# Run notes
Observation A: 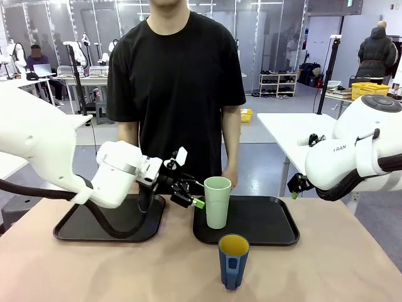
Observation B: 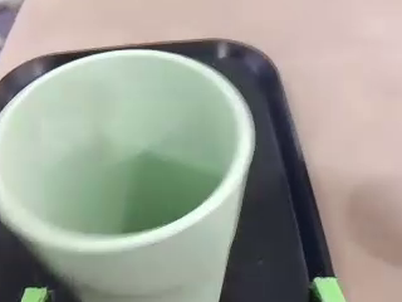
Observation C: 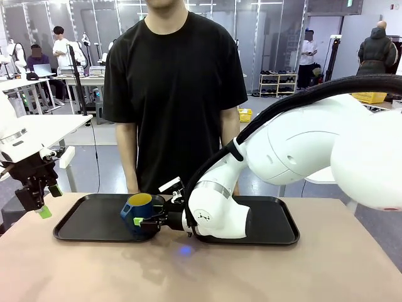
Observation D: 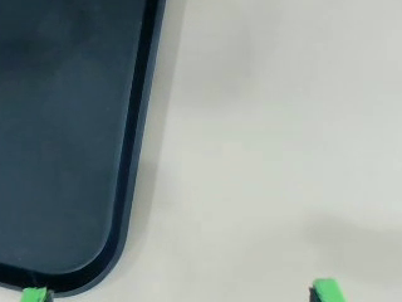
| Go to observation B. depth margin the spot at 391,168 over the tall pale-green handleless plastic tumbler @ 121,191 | 137 millimetres |
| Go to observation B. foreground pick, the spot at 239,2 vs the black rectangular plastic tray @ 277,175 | the black rectangular plastic tray @ 277,175 |
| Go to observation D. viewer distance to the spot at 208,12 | 295 millimetres |
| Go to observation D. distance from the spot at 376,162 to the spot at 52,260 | 243 millimetres |
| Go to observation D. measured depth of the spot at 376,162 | 306 millimetres |
